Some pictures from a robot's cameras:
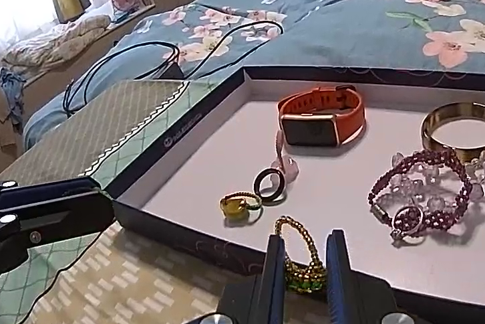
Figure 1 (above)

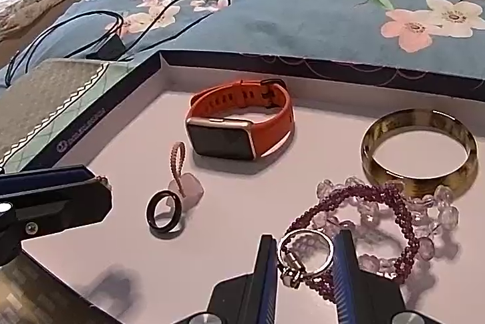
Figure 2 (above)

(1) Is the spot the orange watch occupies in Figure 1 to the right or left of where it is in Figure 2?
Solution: Right
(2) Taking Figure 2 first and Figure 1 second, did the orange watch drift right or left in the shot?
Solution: Right
